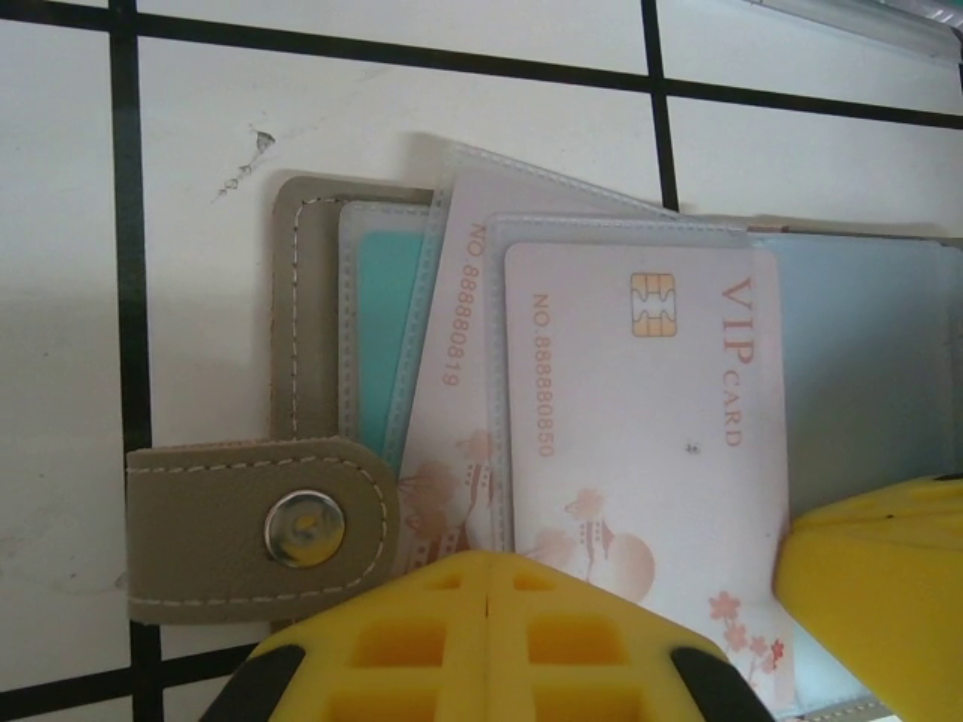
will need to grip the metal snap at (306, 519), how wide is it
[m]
Approx. 0.010 metres
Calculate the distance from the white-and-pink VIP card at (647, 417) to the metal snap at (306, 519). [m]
Approx. 0.059 metres
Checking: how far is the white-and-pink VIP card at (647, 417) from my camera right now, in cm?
Approx. 10.4 centimetres
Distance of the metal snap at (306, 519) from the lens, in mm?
Approx. 80 millimetres
